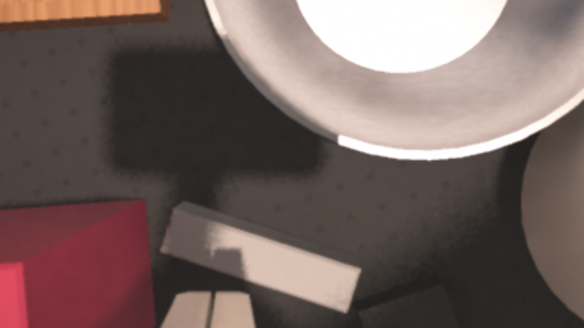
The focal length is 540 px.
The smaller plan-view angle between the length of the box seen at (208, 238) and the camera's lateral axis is 17°.
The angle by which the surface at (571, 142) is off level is 90°.
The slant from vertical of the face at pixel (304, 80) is 45°.
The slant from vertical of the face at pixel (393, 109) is 48°.
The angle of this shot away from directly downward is 4°.
